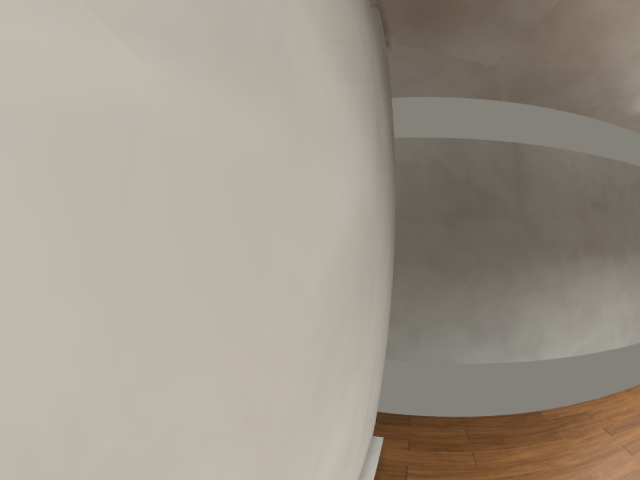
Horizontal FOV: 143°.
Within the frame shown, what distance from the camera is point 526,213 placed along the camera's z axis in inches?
91.93

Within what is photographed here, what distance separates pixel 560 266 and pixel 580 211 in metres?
0.81

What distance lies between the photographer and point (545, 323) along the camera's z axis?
2.10m

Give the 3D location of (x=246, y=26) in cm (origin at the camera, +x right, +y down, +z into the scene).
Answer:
(-3.5, -10.3, 9.0)

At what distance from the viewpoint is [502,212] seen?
2.45m

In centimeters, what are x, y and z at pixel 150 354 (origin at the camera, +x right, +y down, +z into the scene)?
(-5.1, 3.4, 5.9)

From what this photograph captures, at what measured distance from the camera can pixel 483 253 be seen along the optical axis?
249.1 cm

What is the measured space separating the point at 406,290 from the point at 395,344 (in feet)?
2.13

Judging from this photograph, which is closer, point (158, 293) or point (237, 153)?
point (158, 293)

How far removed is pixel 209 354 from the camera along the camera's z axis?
0.277 ft

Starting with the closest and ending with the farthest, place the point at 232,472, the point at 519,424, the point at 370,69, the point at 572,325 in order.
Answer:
the point at 232,472 < the point at 370,69 < the point at 519,424 < the point at 572,325

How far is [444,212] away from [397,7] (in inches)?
86.16

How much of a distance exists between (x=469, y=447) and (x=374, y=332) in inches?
52.63

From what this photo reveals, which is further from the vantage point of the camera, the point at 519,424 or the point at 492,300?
the point at 492,300

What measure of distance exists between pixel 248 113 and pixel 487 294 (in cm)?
309.5

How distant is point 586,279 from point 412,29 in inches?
134.36

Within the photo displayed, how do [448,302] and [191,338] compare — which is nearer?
[191,338]

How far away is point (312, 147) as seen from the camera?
0.584ft

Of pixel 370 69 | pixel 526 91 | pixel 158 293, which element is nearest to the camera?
pixel 158 293

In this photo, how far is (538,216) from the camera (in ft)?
7.46

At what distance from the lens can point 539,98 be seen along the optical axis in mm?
1505

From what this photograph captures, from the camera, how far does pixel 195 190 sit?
7.8 cm

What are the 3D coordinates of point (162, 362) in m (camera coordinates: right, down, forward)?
(-0.049, 0.038, 0.063)
